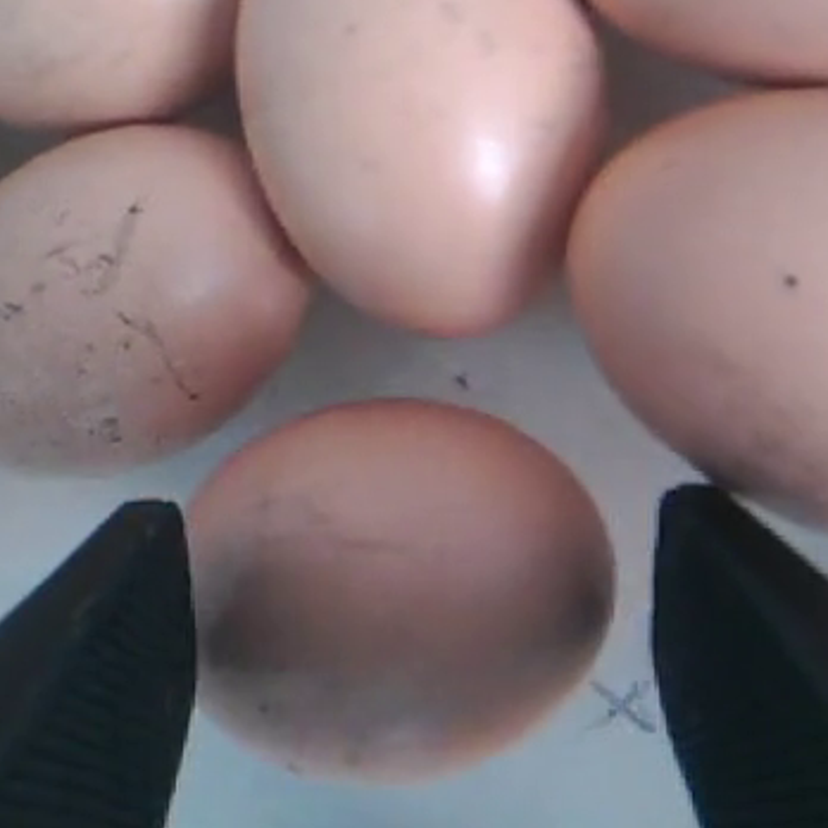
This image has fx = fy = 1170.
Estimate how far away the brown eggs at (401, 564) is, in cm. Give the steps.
Physical span ≈ 3.7 cm
Edges: (388, 401), (419, 776)
Span in the image = √((419 − 388)² + (776 − 401)²) = 376 px
Distance from the camera = focal length × physical span ÷ span in the image = 1170 × 3.7 ÷ 376 = 11.5 cm
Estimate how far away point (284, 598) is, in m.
0.114
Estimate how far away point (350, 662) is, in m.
0.111
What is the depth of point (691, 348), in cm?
10.4
